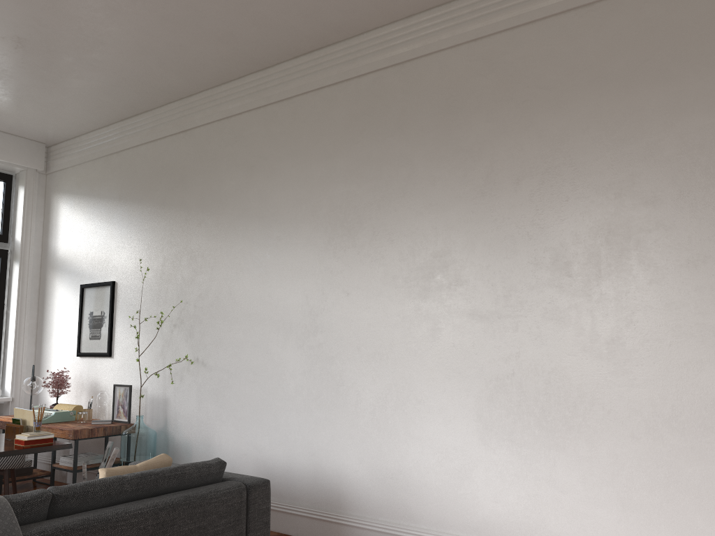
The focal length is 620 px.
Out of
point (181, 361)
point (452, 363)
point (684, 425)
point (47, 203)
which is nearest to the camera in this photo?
point (684, 425)

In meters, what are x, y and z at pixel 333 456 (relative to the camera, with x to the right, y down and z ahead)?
(-0.19, 1.35, 4.78)

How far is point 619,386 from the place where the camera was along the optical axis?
3.62m

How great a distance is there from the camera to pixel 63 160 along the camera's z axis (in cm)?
751

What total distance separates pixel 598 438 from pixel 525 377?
21.9 inches

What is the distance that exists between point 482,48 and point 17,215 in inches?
237

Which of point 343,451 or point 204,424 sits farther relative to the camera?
point 204,424

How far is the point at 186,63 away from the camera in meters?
5.51

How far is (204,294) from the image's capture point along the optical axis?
583 centimetres

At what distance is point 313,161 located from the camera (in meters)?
5.19

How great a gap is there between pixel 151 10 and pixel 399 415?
139 inches

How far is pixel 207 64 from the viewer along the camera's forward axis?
18.2 ft

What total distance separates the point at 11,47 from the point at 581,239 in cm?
485

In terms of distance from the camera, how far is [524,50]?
4.18 m

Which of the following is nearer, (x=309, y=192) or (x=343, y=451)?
(x=343, y=451)

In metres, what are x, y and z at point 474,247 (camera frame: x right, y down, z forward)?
(0.80, -0.23, 4.25)

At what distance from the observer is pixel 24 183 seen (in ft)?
24.8

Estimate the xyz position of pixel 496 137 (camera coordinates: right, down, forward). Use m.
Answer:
(0.95, -0.98, 4.23)

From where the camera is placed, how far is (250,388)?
5.36m

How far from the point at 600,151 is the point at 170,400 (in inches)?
173

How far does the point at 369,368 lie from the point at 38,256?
200 inches

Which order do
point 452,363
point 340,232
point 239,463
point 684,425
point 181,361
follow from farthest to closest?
point 181,361, point 239,463, point 340,232, point 452,363, point 684,425

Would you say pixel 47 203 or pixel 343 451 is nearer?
pixel 343 451
